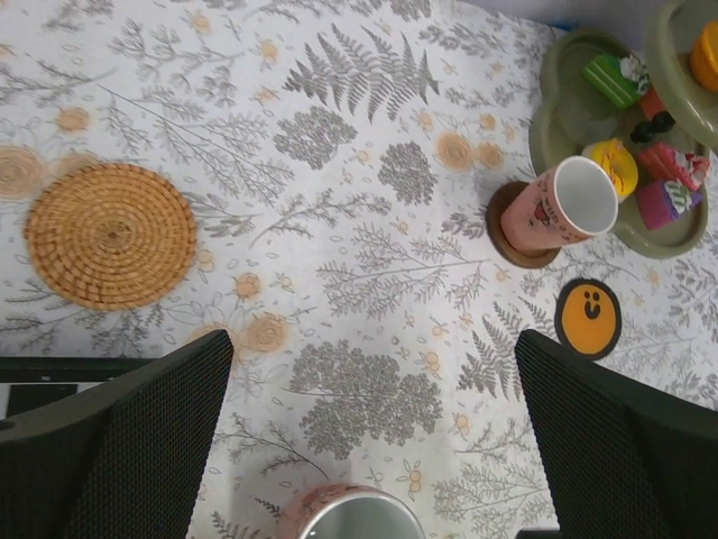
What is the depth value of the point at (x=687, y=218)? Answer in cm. roughly 54.9 centimetres
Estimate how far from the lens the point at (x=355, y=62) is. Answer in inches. roughly 17.8 inches
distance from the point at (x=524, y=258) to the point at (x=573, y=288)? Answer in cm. roughly 6.9 centimetres
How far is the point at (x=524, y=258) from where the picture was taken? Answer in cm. roughly 45.9 centimetres
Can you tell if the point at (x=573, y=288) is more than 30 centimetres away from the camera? yes
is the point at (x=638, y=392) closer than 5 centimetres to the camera no
